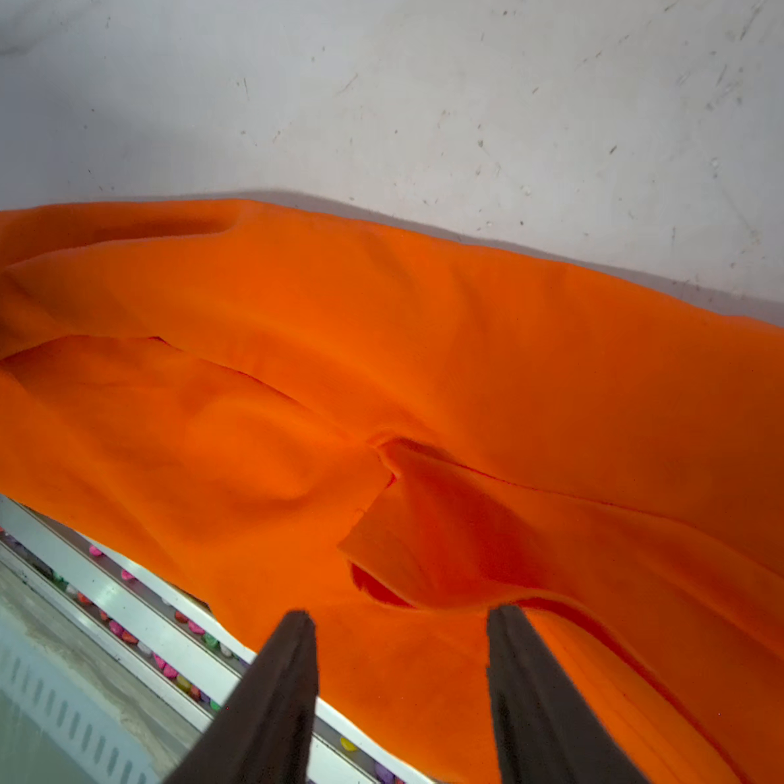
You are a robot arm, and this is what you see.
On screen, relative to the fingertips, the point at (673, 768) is lower.
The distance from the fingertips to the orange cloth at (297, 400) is 12.1 centimeters.
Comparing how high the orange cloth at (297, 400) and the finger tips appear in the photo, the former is higher.
